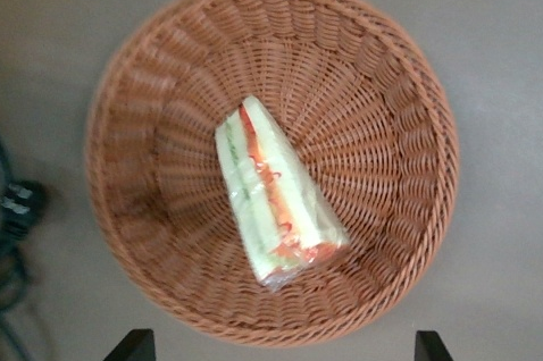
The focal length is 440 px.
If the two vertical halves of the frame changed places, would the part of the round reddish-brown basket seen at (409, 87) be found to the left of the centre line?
yes
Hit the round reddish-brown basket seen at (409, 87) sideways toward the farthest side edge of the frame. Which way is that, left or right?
left
